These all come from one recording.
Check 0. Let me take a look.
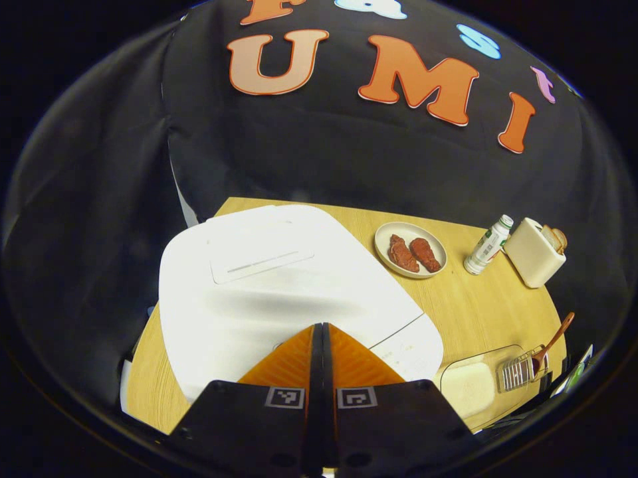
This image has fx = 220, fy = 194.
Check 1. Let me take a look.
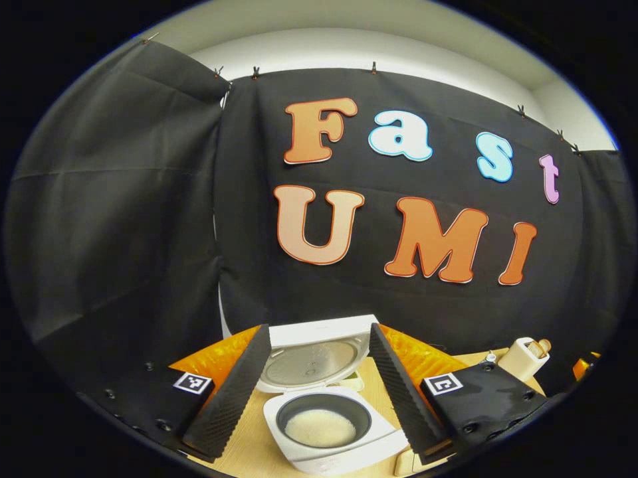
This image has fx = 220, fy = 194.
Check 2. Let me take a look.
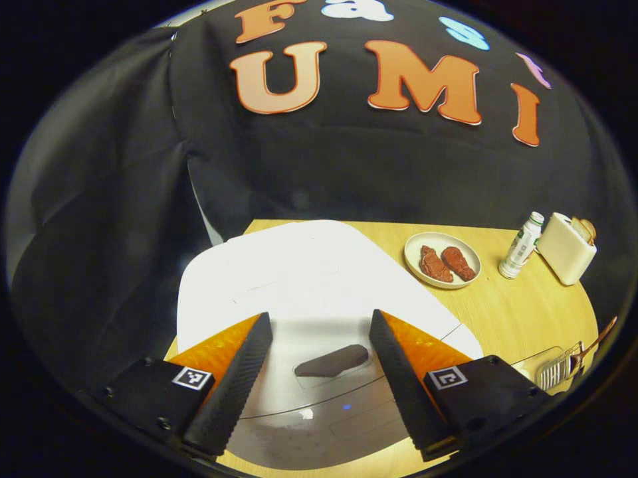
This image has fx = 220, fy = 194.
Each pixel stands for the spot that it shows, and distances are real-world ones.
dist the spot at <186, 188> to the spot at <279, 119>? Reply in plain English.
The segment joining the spot at <186, 188> and the spot at <279, 119> has a length of 624 millimeters.
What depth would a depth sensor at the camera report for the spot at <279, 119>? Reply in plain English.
The picture puts the spot at <279, 119> at a depth of 468 millimeters.
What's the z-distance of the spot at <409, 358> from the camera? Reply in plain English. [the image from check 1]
The spot at <409, 358> lies at roughly 95 millimeters from the camera.
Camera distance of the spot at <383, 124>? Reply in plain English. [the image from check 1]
The distance between the lens and the spot at <383, 124> is 711 millimeters.
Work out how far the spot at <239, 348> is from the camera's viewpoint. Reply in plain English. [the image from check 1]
Measured from the camera, the spot at <239, 348> is 108 millimeters away.
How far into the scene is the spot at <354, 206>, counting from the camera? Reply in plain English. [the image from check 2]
The spot at <354, 206> appears at a camera distance of 629 millimeters.
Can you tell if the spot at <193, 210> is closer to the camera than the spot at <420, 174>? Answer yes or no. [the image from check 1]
No
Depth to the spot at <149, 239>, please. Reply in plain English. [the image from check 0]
The estimated depth of the spot at <149, 239> from the camera is 740 millimeters.
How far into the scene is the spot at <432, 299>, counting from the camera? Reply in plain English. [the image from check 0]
The distance from the camera to the spot at <432, 299> is 356 millimeters.
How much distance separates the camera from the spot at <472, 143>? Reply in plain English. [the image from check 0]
In camera coordinates, the spot at <472, 143> has a depth of 468 millimeters.
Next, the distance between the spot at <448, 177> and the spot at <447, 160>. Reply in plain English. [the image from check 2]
The distance of the spot at <448, 177> from the spot at <447, 160> is about 60 millimeters.
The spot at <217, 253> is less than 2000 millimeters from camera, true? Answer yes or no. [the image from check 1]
Yes
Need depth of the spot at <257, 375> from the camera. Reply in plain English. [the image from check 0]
The spot at <257, 375> has a depth from the camera of 82 millimeters.
